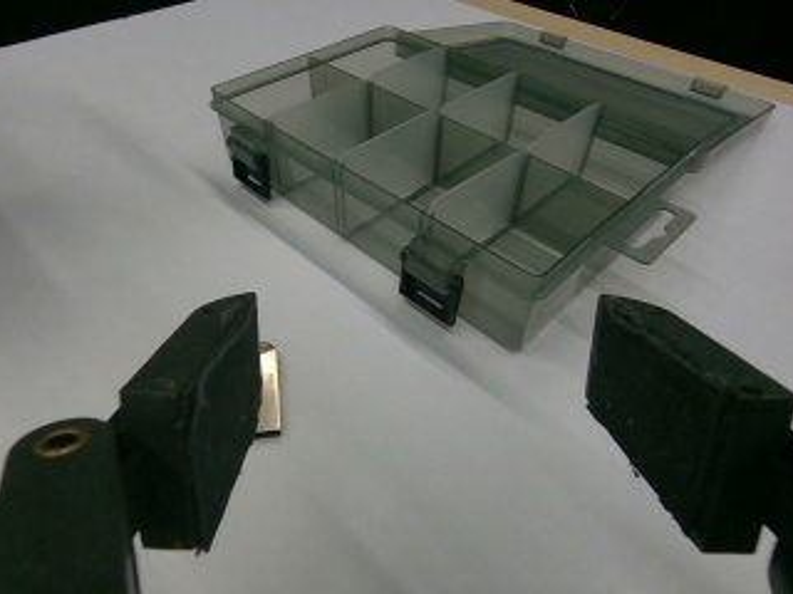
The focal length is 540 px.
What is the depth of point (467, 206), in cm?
21.5
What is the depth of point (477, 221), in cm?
22.8
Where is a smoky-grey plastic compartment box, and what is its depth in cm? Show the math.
Location: (481, 144)
Edges: (214, 95), (677, 235)
Size in the image = sqrt((677 - 214)^2 + (235 - 95)^2) = 484 px
Real size ≈ 21.6 cm
Distance from the camera = focal length * real size / size in the image = 540 * 21.6 / 484 = 24.1 cm
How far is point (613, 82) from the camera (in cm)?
36.1
